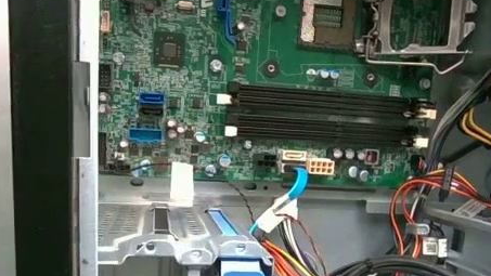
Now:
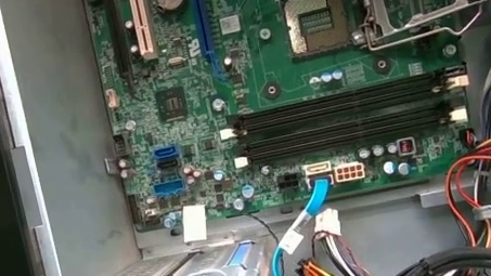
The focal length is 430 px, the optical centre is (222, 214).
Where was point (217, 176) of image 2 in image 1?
[199, 138]
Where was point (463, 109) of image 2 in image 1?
[426, 139]
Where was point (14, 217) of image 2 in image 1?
[66, 141]
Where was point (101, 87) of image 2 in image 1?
hidden
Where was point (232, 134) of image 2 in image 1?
[229, 101]
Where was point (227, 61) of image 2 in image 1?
[240, 25]
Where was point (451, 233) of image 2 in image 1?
[378, 239]
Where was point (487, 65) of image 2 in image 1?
[446, 106]
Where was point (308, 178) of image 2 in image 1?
[283, 162]
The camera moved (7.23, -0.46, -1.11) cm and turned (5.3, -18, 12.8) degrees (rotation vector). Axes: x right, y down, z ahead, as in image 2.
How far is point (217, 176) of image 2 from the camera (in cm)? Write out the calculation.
Same point in image 1: (199, 138)
Lens distortion: small
Corrected for the turn = (199, 138) rotated by (-5.3, 18, -12.8) degrees = (323, 169)
Shift in x = 323 - 217 = 106 px
Pixels from centre = 323 - 222 = 101 px
Depth = (focal length * move right - pixels from centre * move ahead) / shift = (430 * 7.23 - 101 * (-1.11)) / 106 = (3108.9 - (-112.11)) / 106 = 3221.01 / 106 = 30.4 cm
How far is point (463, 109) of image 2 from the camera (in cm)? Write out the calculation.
Same point in image 1: (426, 139)
Lens distortion: small
Corrected for the turn = (426, 139) rotated by (-5.3, 18, -12.8) degrees = (596, 98)
Shift in x = 596 - 463 = 133 px
Pixels from centre = 596 - 222 = 374 px
Depth = (focal length * move right - pixels from centre * move ahead) / shift = (430 * 7.23 - 374 * (-1.11)) / 133 = (3108.9 - (-415.14)) / 133 = 3524.04 / 133 = 26.5 cm
